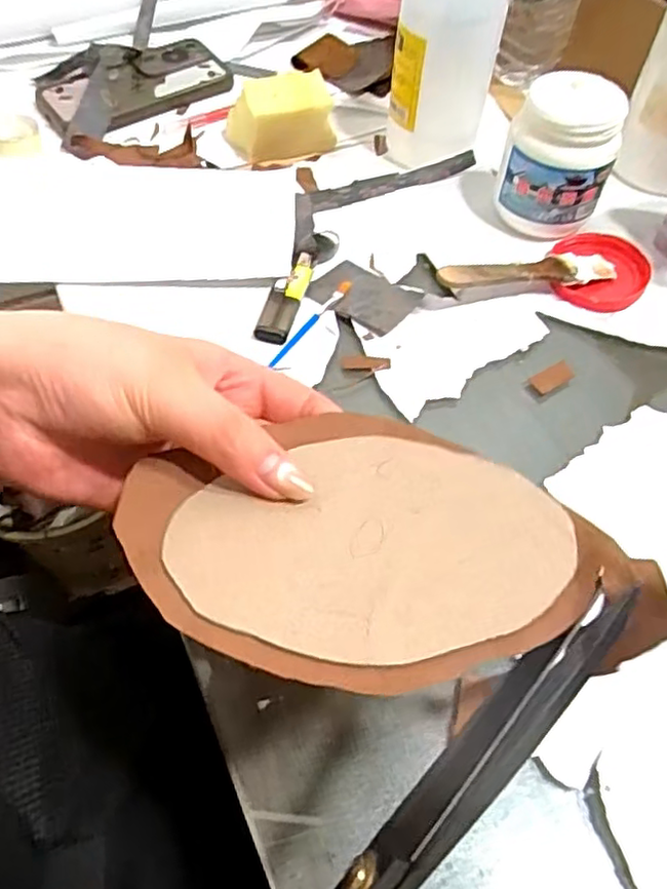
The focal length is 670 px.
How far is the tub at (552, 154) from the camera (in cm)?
48.4
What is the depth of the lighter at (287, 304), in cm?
45.4
